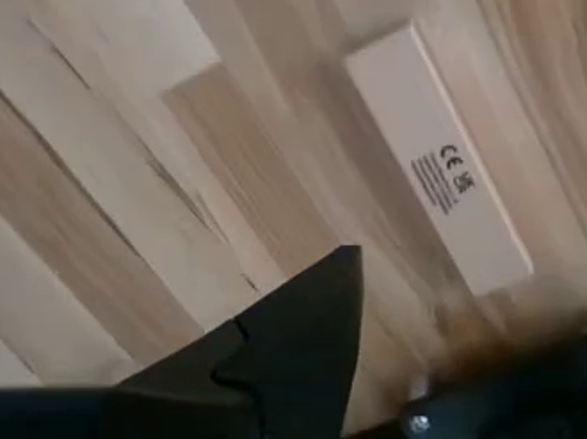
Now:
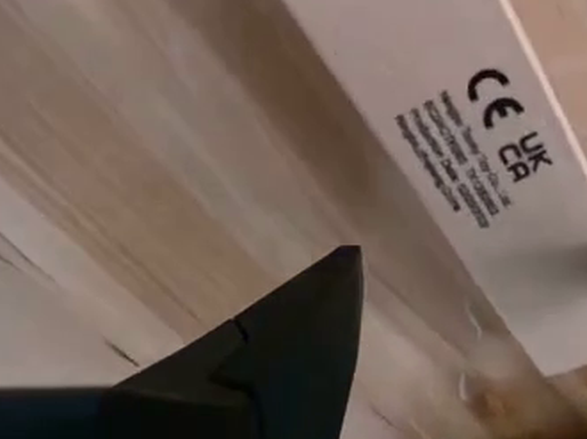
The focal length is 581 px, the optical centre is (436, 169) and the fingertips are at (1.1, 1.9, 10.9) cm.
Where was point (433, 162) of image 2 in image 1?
[425, 182]
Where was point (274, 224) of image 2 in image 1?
[345, 212]
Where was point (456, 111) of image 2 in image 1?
[435, 161]
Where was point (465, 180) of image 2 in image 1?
[438, 191]
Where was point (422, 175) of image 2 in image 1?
[420, 187]
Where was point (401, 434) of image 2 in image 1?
[396, 344]
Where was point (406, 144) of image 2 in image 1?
[414, 173]
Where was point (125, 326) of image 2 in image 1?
[254, 264]
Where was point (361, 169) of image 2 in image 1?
[390, 185]
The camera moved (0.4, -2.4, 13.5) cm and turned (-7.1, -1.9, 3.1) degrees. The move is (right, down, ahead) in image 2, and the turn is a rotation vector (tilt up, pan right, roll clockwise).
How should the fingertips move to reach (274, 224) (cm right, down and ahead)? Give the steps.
Match in image 1: (345, 212)
Lens distortion: small
With the camera's turn undone = (345, 212) rotated by (7.1, 1.9, -3.1) degrees = (365, 144)
Disparity in x = 365 - 274 = 91 px
Pixels from centre = 365 - 436 = -71 px
Depth = (focal length * move right - pixels from centre * move ahead) / disparity = (581 * 0.4 - (-71) * 13.5) / 91 = (232.4 - (-958.5)) / 91 = 1190.9 / 91 = 13.1 cm
Right of the camera = (x - centre x) * depth / focal length = (274 - 436) * 13.1 / 581 = -3.7 cm
Down from the camera = (y - centre y) * depth / focal length = (224 - 169) * 13.1 / 581 = 1.2 cm
From the fingertips = (right, down, depth) - fingertips = (-3.7, 1.2, 13.1) - (1.1, 1.9, 10.9) = (-4.8, -0.7, 2.2) cm
Between the fingers? no
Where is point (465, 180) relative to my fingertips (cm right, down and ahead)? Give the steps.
Match in image 1: (438, 191)
Lens distortion: small
With the camera's turn undone = (438, 191) rotated by (7.1, 1.9, -3.1) degrees = (457, 118)
Disparity in y = 118 - 180 = -62 px
Pixels from centre = 118 - 169 = -51 px
Depth = (focal length * move down - pixels from centre * move ahead) / disparity = (581 * (-2.4) - (-51) * 13.5) / (-62) = (-1394.4 - (-688.5)) / (-62) = -705.9 / (-62) = 11.4 cm
Right of the camera = (x - centre x) * depth / focal length = (465 - 436) * 11.4 / 581 = 0.6 cm
Down from the camera = (y - centre y) * depth / focal length = (180 - 169) * 11.4 / 581 = 0.2 cm
From the fingertips = (right, down, depth) - fingertips = (0.6, 0.2, 11.4) - (1.1, 1.9, 10.9) = (-0.5, -1.7, 0.5) cm
Between the fingers? maybe
